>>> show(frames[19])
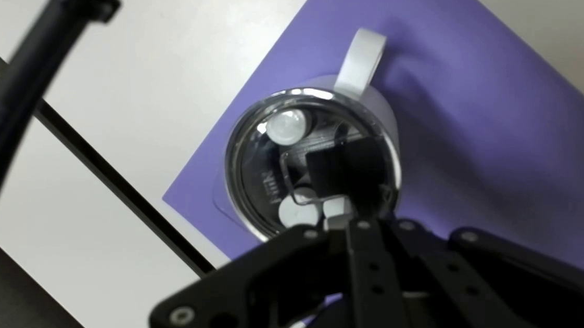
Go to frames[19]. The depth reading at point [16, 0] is 0.307 m.
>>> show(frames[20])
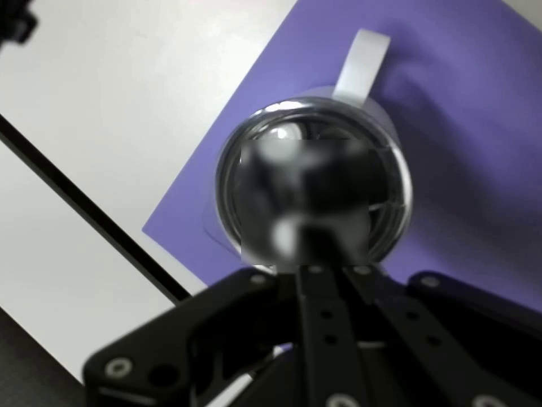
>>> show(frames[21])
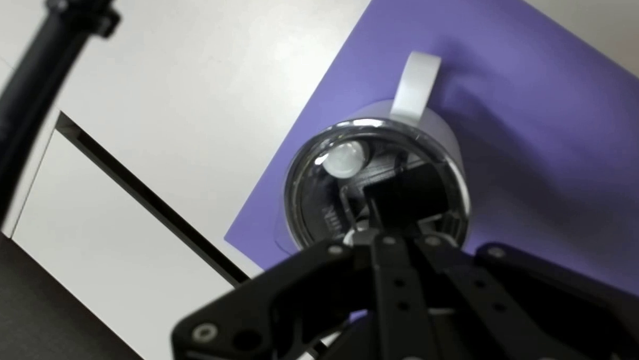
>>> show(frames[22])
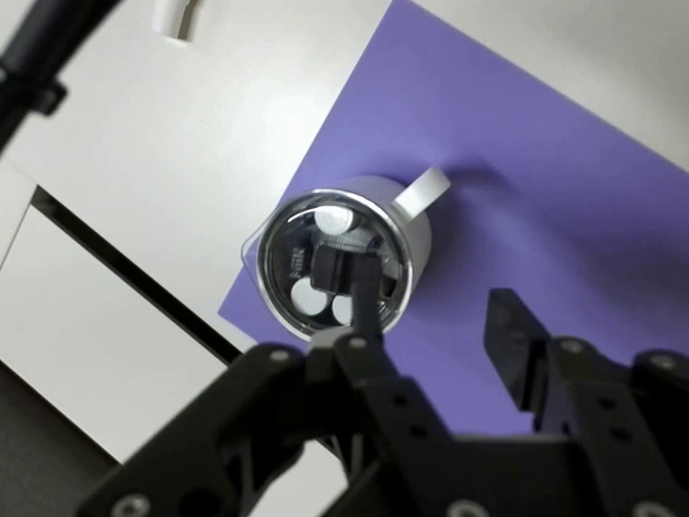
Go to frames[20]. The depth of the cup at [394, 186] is 0.176 m.
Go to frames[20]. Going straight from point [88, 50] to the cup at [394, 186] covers 0.239 m.
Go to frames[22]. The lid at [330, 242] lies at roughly 0.279 m from the camera.
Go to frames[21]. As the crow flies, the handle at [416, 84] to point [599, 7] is 0.126 m.
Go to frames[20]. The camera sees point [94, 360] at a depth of 0.085 m.
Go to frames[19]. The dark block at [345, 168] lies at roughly 0.179 m from the camera.
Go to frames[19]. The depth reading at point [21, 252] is 0.392 m.
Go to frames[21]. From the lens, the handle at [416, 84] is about 0.171 m away.
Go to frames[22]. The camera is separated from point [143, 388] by 0.455 m.
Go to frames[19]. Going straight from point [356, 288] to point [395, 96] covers 0.188 m.
